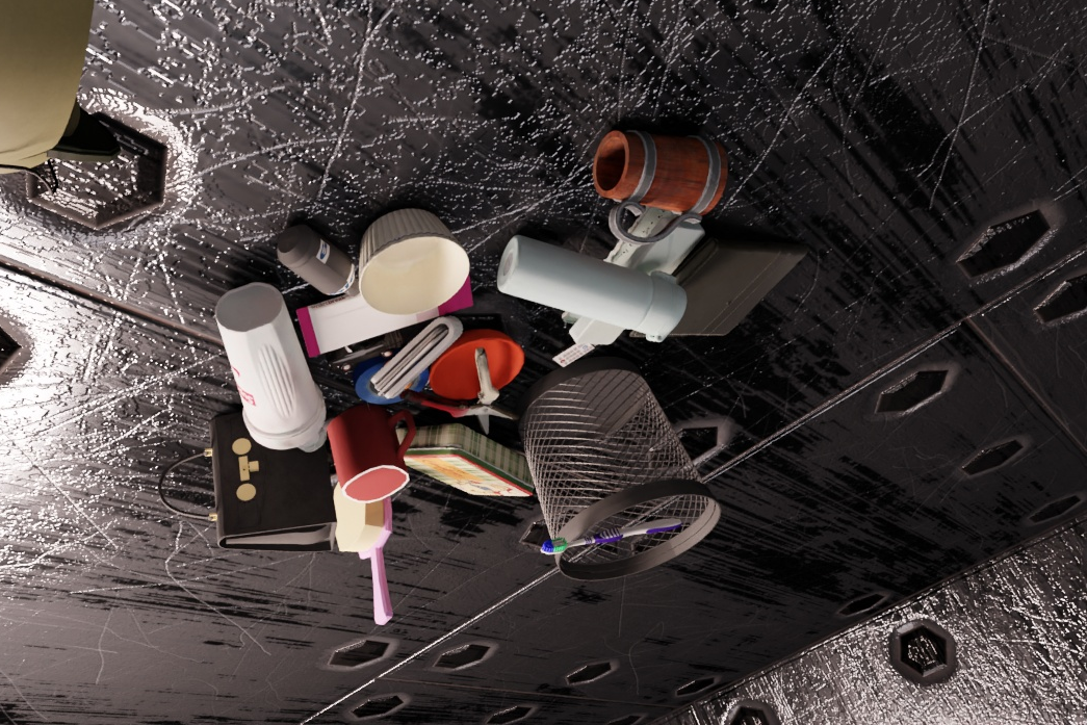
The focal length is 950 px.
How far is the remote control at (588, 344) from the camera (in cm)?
122.9
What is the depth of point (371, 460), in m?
1.19
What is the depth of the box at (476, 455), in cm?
132.3
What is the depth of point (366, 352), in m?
1.08
